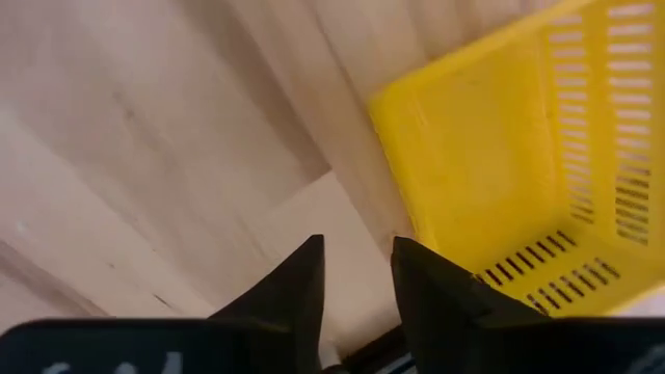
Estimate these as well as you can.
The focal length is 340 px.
Tell me the along-axis distance from the gripper's tips to the small yellow slotted plastic basket at (520, 178). Give it in cm.
Answer: 8
Relative to my fingertips, how far to the side is the small yellow slotted plastic basket at (520, 178) (cm)?
Answer: 10 to the right
